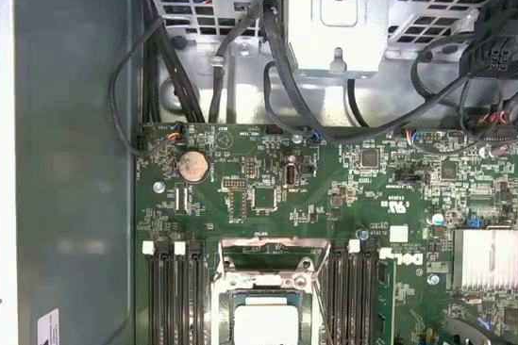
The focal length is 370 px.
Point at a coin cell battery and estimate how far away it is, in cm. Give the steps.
Pixel: (192, 162)
Edges: (184, 151), (201, 181)
Apparent size = √((201 − 184)² + (181 − 151)²) = 34 px
Actual size ≈ 2.3 cm
Distance = focal length × actual size ÷ apparent size = 370 × 2.3 ÷ 34 = 25.0 cm
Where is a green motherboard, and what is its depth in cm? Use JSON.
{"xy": [275, 178], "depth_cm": 26.3}
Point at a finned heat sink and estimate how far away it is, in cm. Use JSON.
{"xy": [490, 258], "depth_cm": 26.2}
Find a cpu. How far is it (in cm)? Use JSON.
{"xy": [265, 334], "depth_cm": 25.7}
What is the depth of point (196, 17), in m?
0.24
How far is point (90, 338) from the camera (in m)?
0.19
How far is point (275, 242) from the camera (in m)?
0.26
